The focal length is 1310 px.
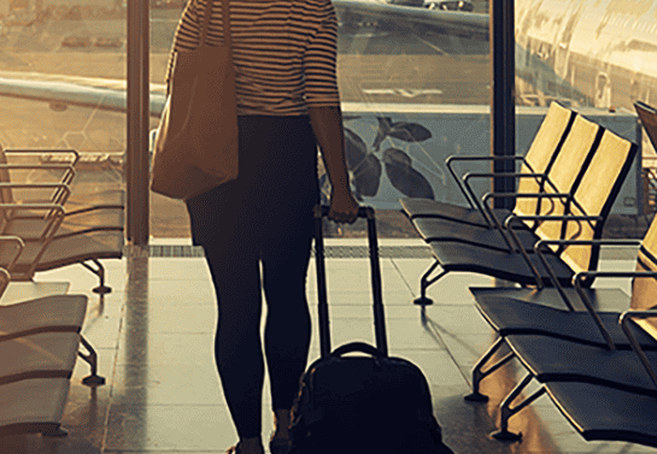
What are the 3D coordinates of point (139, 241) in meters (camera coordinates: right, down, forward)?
(-1.07, 0.09, 7.38)

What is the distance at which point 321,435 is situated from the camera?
126 inches

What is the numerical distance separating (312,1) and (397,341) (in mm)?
2180

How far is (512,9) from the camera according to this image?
24.0ft

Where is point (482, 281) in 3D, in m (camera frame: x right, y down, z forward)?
(0.78, 0.27, 6.93)

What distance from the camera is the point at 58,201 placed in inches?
226

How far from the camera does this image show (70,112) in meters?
7.10

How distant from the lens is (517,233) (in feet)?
18.8

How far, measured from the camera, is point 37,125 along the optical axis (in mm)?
6964

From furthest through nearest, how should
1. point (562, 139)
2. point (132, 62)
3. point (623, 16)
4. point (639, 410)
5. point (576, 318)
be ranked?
point (623, 16) → point (132, 62) → point (562, 139) → point (576, 318) → point (639, 410)

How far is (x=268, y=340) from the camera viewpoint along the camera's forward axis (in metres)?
3.96

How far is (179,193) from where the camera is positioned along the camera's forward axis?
3689 mm

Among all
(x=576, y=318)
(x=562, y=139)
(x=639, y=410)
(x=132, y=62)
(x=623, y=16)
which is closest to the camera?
(x=639, y=410)

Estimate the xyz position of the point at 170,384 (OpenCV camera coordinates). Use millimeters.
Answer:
(-586, 585, 4878)

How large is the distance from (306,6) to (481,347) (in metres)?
2.24

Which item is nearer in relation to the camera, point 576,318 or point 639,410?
point 639,410

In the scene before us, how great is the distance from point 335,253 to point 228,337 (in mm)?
3657

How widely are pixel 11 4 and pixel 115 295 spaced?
1.86 m

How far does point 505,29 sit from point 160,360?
3.09 m

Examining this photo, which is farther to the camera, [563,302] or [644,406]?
[563,302]

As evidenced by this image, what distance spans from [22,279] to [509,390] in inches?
73.5

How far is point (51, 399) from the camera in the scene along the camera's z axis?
3.52 metres
